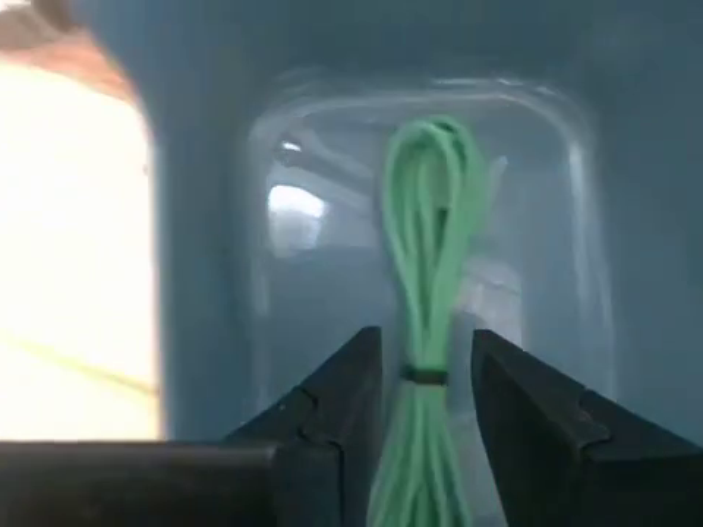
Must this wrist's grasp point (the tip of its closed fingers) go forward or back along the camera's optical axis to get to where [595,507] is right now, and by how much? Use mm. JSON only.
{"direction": "back", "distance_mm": 54}

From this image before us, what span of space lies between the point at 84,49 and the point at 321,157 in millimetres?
80

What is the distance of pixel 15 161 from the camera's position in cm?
14.9

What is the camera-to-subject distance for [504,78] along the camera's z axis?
15.0 centimetres

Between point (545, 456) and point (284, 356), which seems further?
point (284, 356)

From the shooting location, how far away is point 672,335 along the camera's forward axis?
0.128 m

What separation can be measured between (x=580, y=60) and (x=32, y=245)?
173mm

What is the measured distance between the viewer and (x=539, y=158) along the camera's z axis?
15.2 centimetres

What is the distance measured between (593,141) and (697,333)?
0.215 ft

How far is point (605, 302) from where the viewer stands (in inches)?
5.80

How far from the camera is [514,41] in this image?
13.8 cm

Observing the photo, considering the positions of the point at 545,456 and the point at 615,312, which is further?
the point at 615,312

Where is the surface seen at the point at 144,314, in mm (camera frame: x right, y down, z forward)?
(-63, 15, 149)

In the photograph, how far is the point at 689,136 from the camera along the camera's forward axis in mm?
120

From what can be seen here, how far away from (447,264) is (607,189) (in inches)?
2.27

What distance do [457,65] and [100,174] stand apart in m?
0.115

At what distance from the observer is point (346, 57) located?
14.2 cm

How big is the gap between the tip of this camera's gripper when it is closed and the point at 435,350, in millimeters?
32

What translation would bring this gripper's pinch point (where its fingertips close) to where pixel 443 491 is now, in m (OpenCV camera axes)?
(0.009, 0.046, 0.027)

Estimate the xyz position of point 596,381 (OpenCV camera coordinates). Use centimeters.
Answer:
(7.8, 3.8, 14.6)

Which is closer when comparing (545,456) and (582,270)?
(545,456)

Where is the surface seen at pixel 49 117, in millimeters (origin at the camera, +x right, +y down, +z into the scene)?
(-92, -44, 150)

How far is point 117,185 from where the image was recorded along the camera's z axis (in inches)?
5.93

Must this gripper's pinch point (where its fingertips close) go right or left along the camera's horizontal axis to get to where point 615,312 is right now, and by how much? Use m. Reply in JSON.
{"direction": "right", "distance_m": 0.066}

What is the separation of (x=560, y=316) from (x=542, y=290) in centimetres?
1.0
